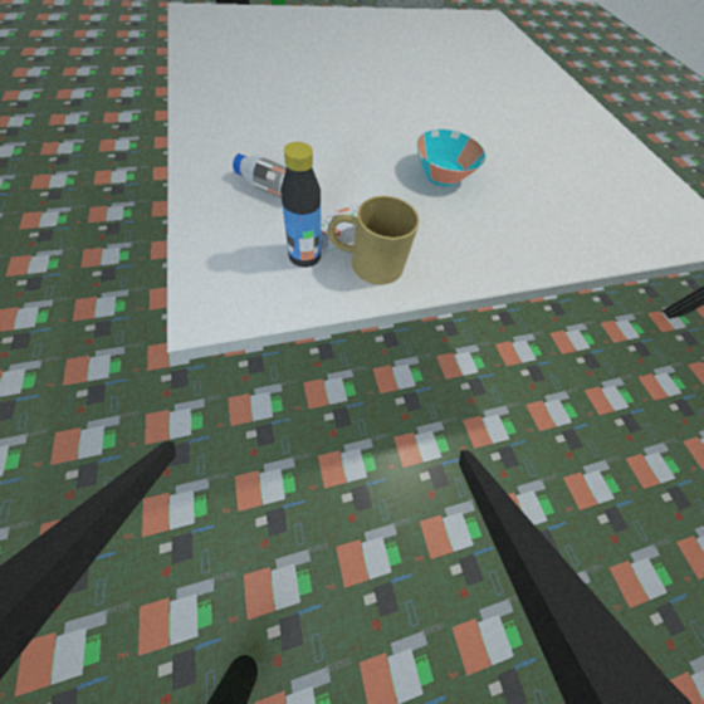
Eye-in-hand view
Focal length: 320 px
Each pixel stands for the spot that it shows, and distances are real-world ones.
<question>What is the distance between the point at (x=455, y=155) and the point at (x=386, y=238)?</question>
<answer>approx. 335 mm</answer>
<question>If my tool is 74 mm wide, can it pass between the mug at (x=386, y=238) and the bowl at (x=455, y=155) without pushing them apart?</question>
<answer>yes</answer>
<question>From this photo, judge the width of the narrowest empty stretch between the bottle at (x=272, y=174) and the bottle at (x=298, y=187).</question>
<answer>approx. 78 mm</answer>
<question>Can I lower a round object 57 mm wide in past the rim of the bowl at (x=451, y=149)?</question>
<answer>yes</answer>
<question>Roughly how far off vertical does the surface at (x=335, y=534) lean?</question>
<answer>approx. 90 deg</answer>
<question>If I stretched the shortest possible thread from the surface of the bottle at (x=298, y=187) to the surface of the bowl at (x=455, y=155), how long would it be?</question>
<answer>approx. 230 mm</answer>
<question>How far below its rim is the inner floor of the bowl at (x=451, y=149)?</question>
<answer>approx. 39 mm</answer>
